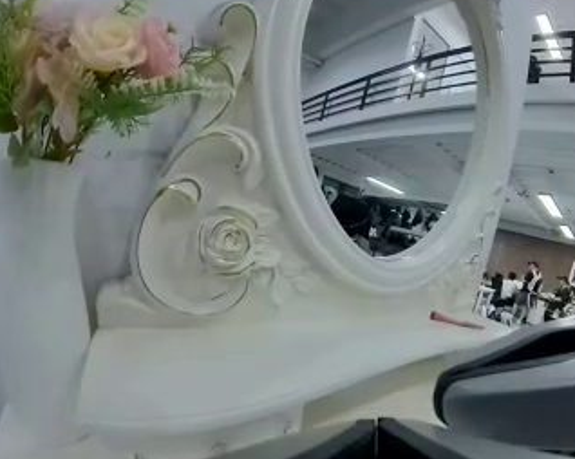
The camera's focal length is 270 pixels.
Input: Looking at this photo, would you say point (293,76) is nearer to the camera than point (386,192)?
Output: Yes.
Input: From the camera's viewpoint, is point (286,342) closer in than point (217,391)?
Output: No.
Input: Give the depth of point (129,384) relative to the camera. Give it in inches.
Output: 7
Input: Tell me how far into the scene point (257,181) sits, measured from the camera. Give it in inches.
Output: 12
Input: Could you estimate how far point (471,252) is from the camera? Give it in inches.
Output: 20
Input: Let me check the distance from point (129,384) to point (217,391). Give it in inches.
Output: 3
